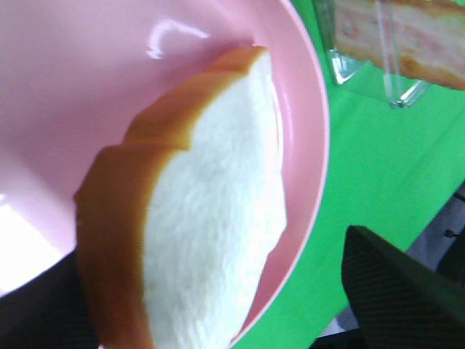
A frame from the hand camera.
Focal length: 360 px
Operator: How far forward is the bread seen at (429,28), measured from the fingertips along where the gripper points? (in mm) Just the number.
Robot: 79
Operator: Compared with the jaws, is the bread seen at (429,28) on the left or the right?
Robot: right
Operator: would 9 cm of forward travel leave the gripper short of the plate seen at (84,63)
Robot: no
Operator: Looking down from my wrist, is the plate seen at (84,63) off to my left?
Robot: yes
